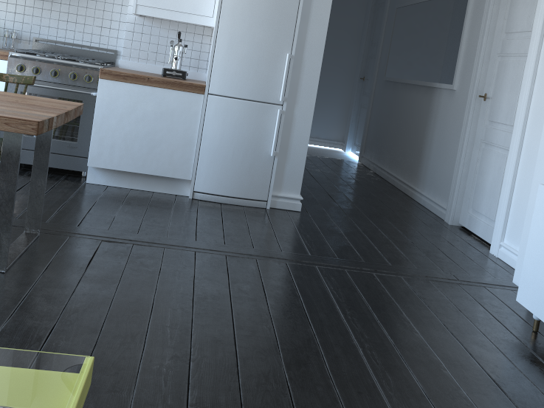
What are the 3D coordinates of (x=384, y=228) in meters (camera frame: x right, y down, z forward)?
(0.87, 0.18, 5.07)

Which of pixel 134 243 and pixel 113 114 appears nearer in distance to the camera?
pixel 134 243

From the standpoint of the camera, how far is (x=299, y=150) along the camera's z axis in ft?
16.7

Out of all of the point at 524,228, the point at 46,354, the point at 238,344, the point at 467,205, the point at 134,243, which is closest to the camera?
the point at 238,344

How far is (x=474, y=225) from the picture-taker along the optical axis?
5323 millimetres

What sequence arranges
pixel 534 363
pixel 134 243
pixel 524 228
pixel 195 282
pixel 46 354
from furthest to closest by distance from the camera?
1. pixel 46 354
2. pixel 524 228
3. pixel 134 243
4. pixel 195 282
5. pixel 534 363

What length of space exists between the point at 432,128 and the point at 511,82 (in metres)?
1.43

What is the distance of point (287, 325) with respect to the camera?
9.52ft

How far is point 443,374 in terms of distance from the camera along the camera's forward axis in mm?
2670

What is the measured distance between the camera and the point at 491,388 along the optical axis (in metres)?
2.62

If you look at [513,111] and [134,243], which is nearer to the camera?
[134,243]

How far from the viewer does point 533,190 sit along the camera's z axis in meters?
3.99

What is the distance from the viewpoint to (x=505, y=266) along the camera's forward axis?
451cm

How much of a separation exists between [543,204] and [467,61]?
2788 mm

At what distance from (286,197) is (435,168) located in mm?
1767

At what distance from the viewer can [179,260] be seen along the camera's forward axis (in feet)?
11.6

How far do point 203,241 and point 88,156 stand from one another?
63.1 inches

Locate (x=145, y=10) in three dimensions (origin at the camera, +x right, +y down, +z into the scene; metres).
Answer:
(-1.00, -1.51, 4.97)

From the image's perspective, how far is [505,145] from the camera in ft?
16.2

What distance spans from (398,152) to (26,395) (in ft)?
17.4

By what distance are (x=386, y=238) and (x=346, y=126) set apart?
538cm

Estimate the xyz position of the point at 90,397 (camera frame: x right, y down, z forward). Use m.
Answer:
(-0.56, 0.59, 2.10)

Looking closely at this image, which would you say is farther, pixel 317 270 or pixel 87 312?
pixel 317 270
